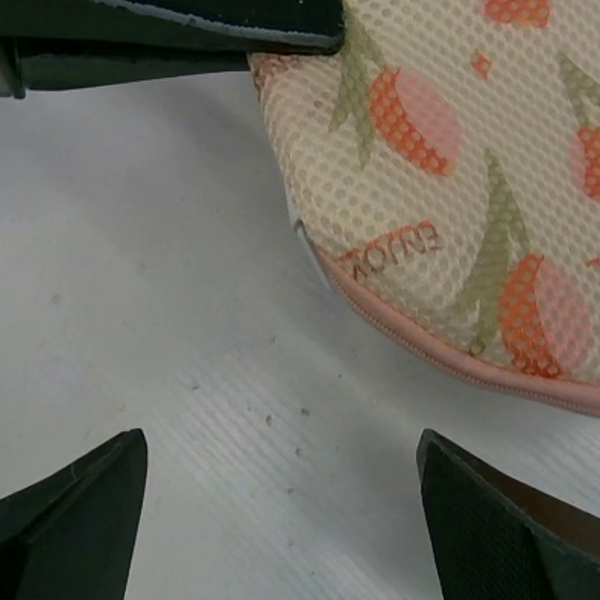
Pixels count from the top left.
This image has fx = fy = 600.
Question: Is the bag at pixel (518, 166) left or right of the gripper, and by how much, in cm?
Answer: right 5.8 cm

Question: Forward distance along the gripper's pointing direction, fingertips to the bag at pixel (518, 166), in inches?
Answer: approx. 1.8 in

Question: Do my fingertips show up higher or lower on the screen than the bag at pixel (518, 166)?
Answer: lower

